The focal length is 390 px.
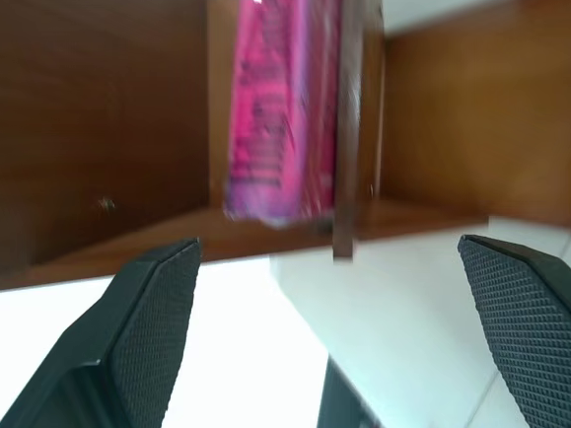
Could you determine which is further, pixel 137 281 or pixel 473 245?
pixel 473 245

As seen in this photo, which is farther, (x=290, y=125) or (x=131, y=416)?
(x=290, y=125)

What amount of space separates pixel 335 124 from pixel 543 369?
0.373 feet

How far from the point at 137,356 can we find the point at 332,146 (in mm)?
116

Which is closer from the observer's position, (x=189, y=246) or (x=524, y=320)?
(x=524, y=320)

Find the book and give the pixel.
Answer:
[279,107]

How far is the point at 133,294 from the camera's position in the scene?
0.227ft

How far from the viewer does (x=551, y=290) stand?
6.8 centimetres

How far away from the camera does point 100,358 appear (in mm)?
58

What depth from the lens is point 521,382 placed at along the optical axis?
7.6cm

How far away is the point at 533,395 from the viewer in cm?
7.2

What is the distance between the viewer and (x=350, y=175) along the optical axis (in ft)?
0.545

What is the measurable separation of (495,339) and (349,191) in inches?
3.67

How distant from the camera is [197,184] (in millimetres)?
299

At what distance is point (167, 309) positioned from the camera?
0.079m

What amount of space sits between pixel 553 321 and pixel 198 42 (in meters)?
0.279

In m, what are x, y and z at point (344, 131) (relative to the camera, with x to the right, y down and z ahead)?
(0.025, -0.034, 0.160)

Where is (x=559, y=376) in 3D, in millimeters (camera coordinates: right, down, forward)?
(48, 28, 65)
